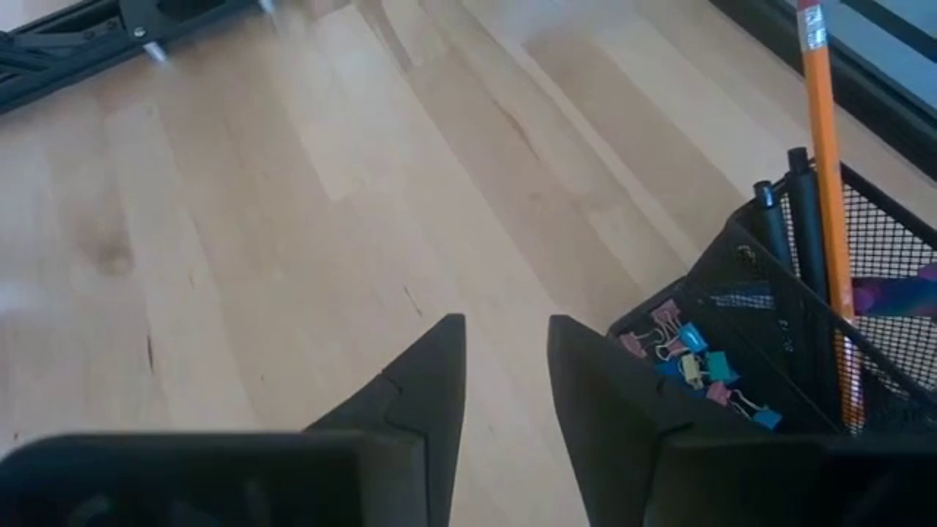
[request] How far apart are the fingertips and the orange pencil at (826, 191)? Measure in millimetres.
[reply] 152 mm.
